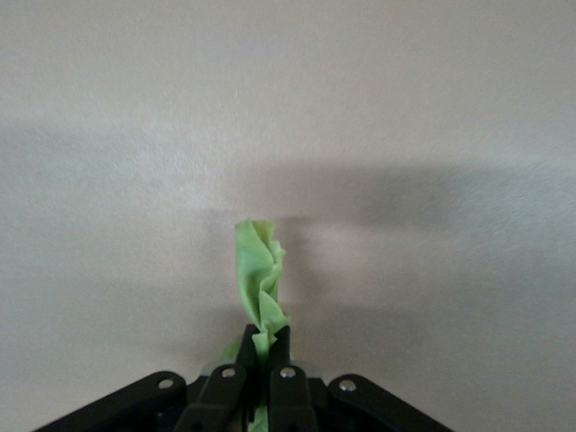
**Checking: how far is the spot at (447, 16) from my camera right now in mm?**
176 mm

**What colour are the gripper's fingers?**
The gripper's fingers are black.

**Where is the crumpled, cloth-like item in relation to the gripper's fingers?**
held between the fingers

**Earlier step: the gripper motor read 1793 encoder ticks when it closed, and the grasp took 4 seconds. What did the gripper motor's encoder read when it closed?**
The encoder read 1793 ticks when the gripper closed.

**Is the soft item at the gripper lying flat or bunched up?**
bunched up

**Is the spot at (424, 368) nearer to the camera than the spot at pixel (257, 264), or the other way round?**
The spot at pixel (257, 264)

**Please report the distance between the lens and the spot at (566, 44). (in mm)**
176 mm

